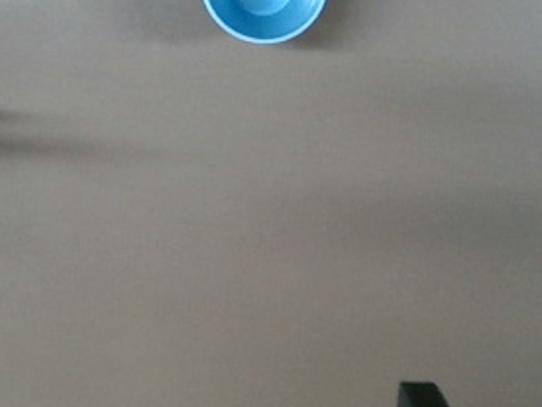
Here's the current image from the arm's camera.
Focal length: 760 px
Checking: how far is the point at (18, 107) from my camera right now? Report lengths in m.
0.584 metres
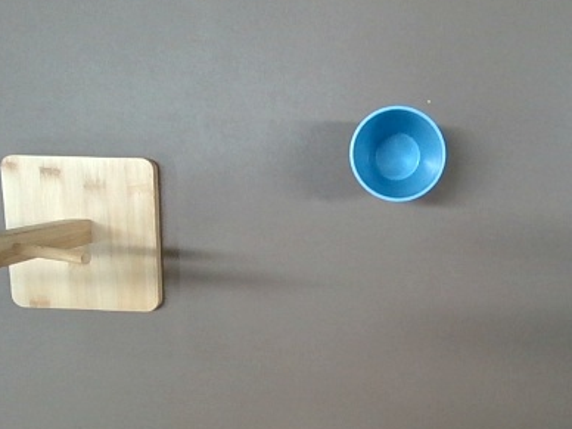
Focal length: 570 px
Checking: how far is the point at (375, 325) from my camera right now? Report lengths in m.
0.593 metres
